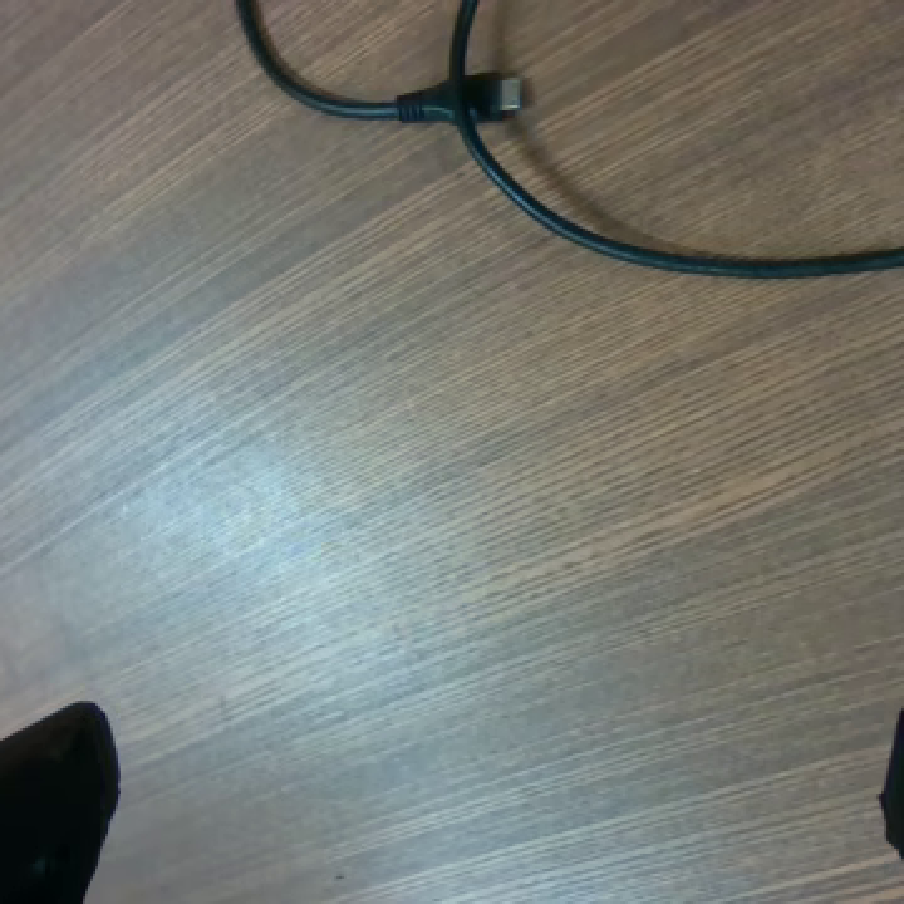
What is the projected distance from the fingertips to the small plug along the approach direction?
23 centimeters

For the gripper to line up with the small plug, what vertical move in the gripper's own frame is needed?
7 centimeters up

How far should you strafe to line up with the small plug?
1 centimeter to the left

